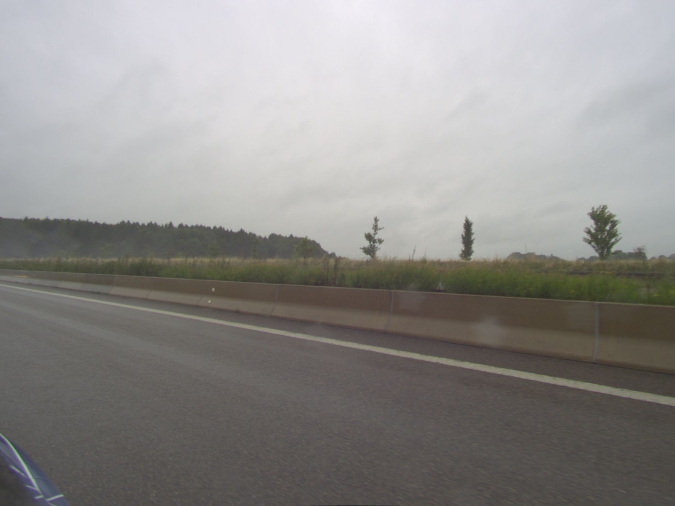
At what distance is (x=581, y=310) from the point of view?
5810mm

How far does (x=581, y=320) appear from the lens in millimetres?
5775

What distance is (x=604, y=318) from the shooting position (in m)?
5.61

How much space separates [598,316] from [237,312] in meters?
8.29

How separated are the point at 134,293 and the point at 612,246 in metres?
27.9

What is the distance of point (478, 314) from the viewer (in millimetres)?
6830

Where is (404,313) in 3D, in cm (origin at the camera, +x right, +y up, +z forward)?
(126, -109, 780)

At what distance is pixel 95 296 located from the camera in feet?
58.3

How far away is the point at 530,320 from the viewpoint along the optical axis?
624 cm

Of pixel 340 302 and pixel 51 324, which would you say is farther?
pixel 51 324

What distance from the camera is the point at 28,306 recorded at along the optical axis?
1429cm

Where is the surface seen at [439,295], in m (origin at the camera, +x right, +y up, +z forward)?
(1.81, -0.72, 7.34)

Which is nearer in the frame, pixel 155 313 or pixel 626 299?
pixel 626 299

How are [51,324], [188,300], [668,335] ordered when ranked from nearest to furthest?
1. [668,335]
2. [51,324]
3. [188,300]

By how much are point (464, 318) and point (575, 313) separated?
5.53 feet

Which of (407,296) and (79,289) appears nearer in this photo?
(407,296)

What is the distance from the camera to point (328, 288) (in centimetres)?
1009

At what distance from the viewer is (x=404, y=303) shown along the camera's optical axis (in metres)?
7.79

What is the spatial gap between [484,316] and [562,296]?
1.20 meters

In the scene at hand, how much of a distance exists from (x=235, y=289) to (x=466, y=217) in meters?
27.2

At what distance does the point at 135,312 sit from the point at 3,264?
31341mm

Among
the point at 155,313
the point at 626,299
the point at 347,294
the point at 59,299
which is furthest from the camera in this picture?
the point at 59,299

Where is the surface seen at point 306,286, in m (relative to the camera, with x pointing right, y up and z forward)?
(-0.75, -0.78, 10.31)
